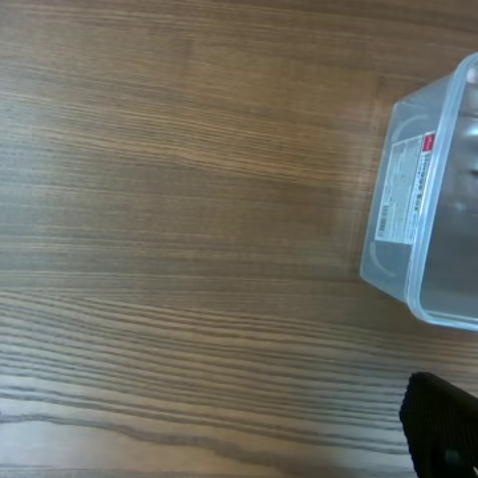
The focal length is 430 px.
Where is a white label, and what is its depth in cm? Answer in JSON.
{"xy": [409, 157], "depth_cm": 32.8}
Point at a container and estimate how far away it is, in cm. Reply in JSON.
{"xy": [474, 254], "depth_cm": 39.8}
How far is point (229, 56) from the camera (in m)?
0.35
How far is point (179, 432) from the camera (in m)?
0.38
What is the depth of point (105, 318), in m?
0.36
